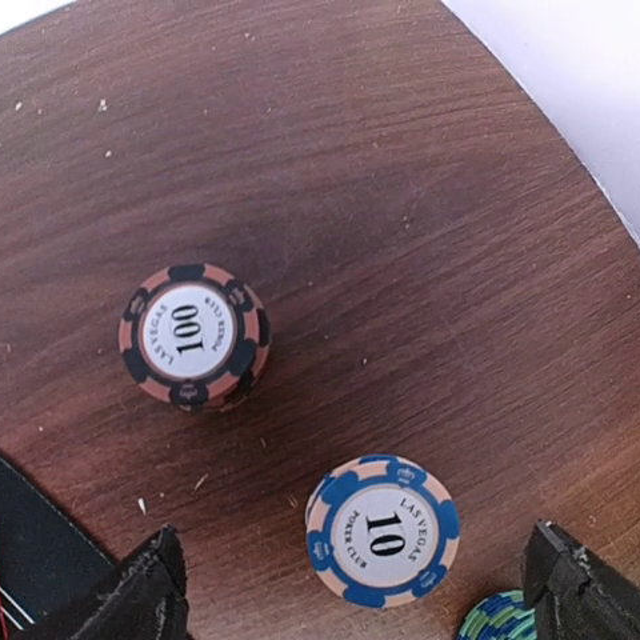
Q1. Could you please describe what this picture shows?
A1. A robot gripper is held above a dark wooden table with stacks of patterned poker chips on it.

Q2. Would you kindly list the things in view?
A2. Poker chips, a wooden table, two black gripper fingers and a black object at the left edge

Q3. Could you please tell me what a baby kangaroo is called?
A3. A joey

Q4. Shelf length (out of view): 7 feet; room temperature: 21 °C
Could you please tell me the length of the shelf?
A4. The shelf is 7 feet long.

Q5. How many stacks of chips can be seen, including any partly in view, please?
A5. Three stacks

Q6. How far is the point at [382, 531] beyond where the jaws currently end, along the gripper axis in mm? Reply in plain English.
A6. 13 millimetres more.

